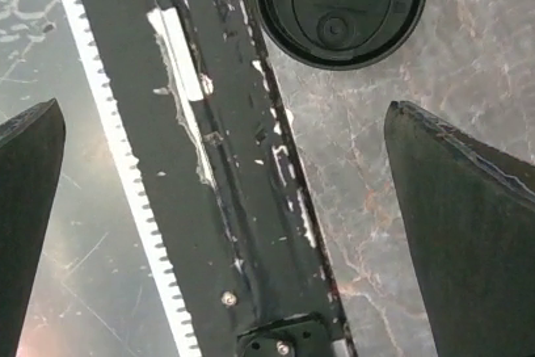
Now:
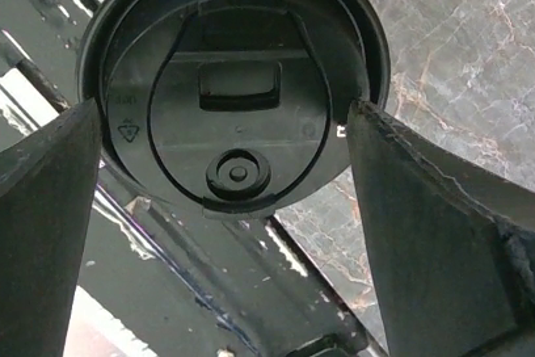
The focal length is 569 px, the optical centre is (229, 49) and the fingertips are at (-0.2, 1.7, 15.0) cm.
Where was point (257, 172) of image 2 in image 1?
[345, 30]
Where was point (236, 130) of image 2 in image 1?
out of view
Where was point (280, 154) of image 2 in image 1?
[360, 20]
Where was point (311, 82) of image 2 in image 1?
out of view
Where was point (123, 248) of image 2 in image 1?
[190, 169]
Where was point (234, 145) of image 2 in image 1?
[335, 7]
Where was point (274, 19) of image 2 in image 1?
out of view
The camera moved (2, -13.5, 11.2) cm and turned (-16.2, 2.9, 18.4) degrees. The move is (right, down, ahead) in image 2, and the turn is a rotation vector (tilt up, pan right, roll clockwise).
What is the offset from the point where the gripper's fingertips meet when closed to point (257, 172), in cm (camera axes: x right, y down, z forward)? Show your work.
Match in image 1: (345, 30)
Lens distortion: small
Corrected for the turn = (345, 30) rotated by (16.2, -2.9, -18.4) degrees = (282, -167)
Parallax in y = -167 - 172 = -339 px
Pixels from centre = -167 - 49 = -216 px
Depth = (focal length * move down - pixels from centre * move ahead) / parallax = (569 * (-13.5) - (-216) * 11.2) / (-339) = (-7681.5 - (-2419.2)) / (-339) = -5262.3 / (-339) = 15.5 cm
Right of the camera = (x - centre x) * depth / focal length = (257 - 229) * 15.5 / 569 = 0.8 cm
Down from the camera = (y - centre y) * depth / focal length = (172 - 49) * 15.5 / 569 = 3.4 cm
From the fingertips = (right, down, depth) - fingertips = (0.8, 3.4, 15.5) - (-0.2, 1.7, 15.0) = (1.0, 1.7, 0.5) cm
Between the fingers? maybe
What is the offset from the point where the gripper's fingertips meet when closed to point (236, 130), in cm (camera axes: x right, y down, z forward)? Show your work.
Match in image 1: out of view, so can't triangulate
Estimated depth ~ 15.0 cm
Right of the camera = (x - centre x) * depth / focal length = (236 - 229) * 15.0 / 569 = 0.2 cm
Down from the camera = (y - centre y) * depth / focal length = (130 - 49) * 15.0 / 569 = 2.1 cm
From the fingertips = (right, down, depth) - fingertips = (0.2, 2.1, 15.0) - (-0.2, 1.7, 15.0) = (0.4, 0.4, 0.0) cm
Between the fingers? yes
